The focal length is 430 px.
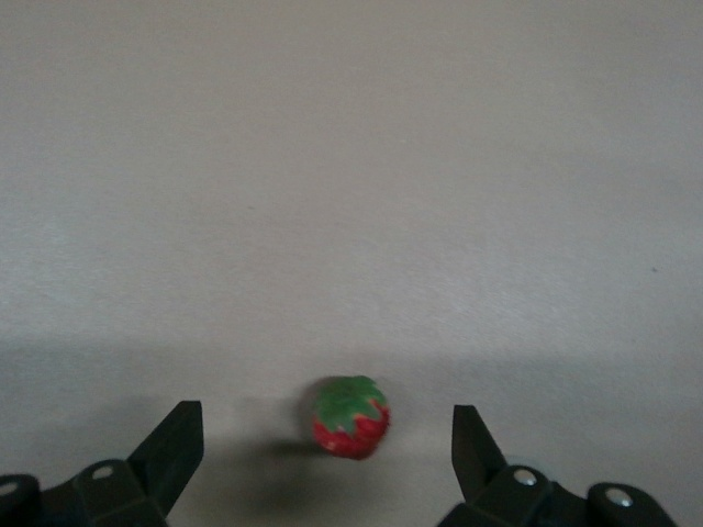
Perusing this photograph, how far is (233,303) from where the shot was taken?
186mm

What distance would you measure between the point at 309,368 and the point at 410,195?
0.312 ft

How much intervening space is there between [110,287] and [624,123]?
28.0 cm

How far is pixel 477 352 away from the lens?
0.667 feet

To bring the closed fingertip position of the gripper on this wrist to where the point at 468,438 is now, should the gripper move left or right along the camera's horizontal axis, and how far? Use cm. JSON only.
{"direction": "right", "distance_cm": 4.5}

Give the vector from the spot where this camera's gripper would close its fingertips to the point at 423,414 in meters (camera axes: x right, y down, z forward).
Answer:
(0.042, 0.005, 0.030)

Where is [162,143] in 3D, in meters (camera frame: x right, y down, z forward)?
(-0.087, -0.056, 0.190)

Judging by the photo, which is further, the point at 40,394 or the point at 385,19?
the point at 385,19

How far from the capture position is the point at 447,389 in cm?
19.8

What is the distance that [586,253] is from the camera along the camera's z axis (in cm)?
22.3

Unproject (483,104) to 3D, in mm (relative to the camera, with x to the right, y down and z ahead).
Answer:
(69, -87, 226)

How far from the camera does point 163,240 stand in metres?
0.184

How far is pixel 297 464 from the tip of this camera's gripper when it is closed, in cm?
3.1

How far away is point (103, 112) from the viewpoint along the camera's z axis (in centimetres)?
18.8

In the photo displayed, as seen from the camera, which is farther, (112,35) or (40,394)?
(112,35)

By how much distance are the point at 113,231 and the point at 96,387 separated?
65mm

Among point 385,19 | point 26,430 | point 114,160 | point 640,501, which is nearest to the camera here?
point 640,501

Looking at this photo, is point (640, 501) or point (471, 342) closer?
point (640, 501)

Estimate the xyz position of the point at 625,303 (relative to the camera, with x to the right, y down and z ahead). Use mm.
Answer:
(143, 19, 223)

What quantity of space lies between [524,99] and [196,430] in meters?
0.226

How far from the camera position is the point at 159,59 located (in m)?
0.196

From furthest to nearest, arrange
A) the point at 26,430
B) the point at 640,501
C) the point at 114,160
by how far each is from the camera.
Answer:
the point at 114,160, the point at 26,430, the point at 640,501

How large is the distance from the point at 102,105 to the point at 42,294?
86mm

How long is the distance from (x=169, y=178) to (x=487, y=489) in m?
0.171

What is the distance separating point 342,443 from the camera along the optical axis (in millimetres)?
161

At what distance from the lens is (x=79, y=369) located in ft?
0.560

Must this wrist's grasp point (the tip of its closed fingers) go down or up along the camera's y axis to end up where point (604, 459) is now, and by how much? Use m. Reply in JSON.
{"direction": "down", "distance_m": 0.032}
